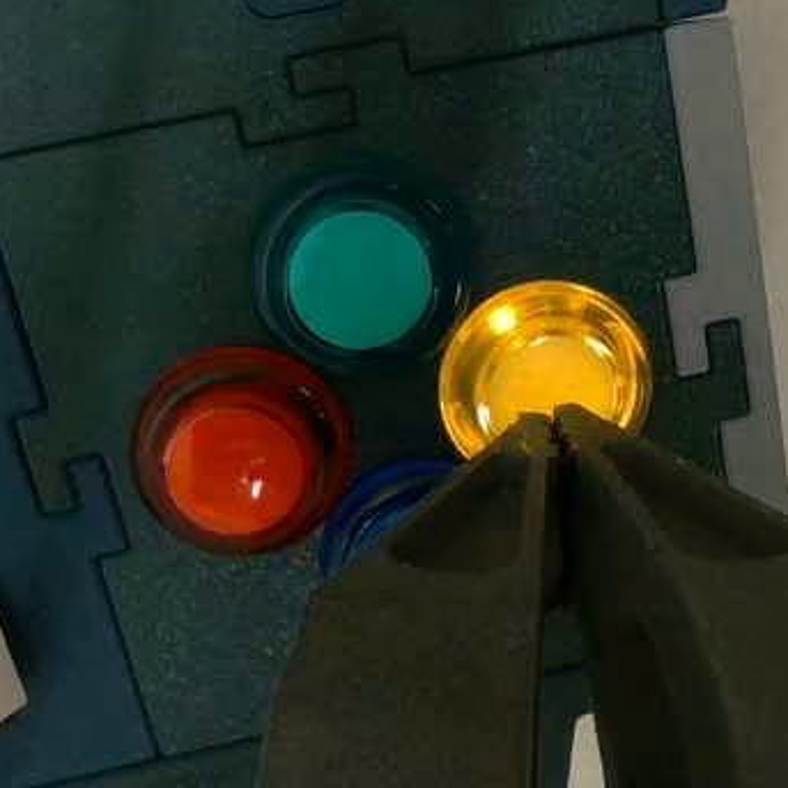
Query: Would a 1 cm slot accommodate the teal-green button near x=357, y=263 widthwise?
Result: nope
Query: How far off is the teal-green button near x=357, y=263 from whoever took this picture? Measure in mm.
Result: ~139 mm
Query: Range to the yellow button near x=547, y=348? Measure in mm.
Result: ~145 mm
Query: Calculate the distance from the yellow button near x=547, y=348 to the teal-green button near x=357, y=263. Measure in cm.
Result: ~3.0 cm
